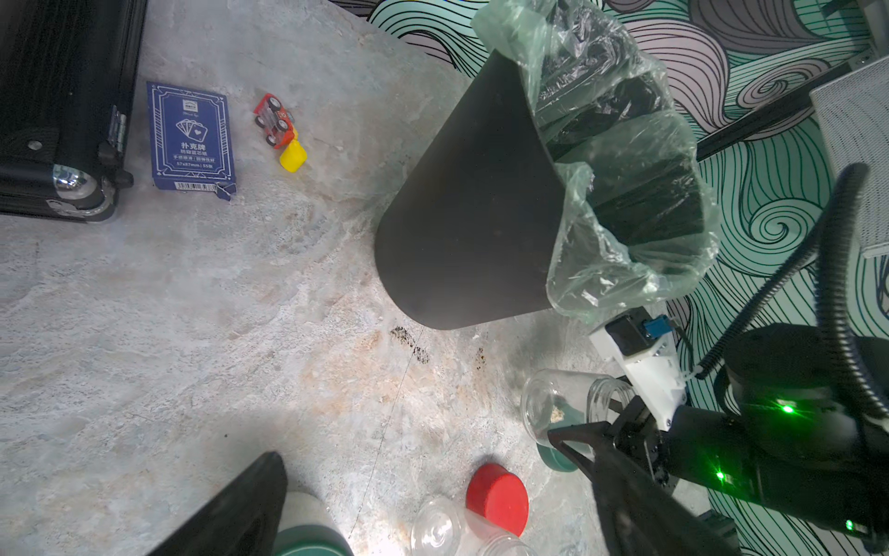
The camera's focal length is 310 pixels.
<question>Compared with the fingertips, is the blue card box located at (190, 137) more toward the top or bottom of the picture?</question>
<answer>top</answer>
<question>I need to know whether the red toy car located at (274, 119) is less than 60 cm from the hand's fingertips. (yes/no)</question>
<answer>yes</answer>
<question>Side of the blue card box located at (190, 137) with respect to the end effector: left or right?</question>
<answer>left</answer>
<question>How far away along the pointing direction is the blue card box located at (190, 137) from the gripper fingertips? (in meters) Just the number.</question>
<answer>0.245</answer>
